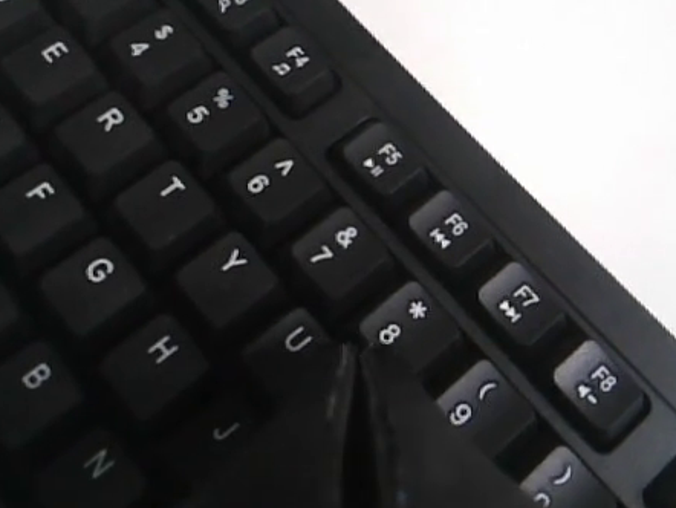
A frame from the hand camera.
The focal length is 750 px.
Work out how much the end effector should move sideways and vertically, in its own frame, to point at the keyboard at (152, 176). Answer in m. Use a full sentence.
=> The in-plane displacement from the gripper axis to the keyboard at (152, 176) amounts to 0.038 m to the left and 0.033 m up.
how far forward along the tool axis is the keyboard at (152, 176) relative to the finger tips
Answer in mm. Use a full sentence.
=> For the fingertips to be even with the keyboard at (152, 176), the arm must advance 35 mm.
